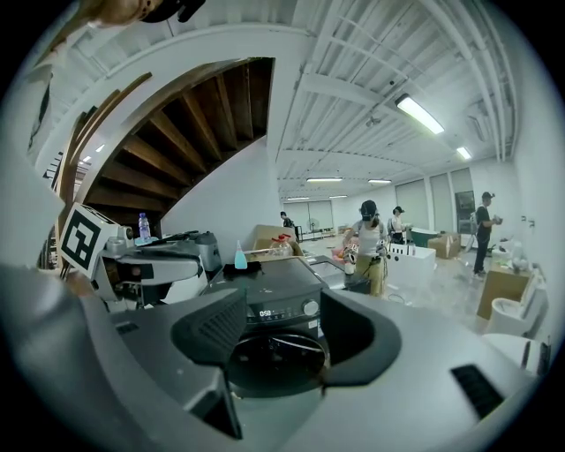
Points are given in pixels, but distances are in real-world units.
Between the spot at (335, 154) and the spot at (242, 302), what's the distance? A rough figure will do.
They're about 3.3 m apart.
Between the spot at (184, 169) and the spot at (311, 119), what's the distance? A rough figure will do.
They're about 1.9 m apart.
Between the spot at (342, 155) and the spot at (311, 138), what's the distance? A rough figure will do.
They're about 1.1 m apart.
